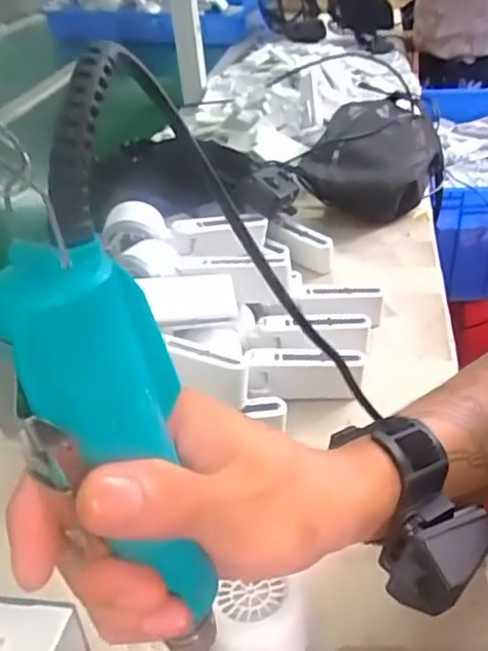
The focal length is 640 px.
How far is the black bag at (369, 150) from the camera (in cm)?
88.6
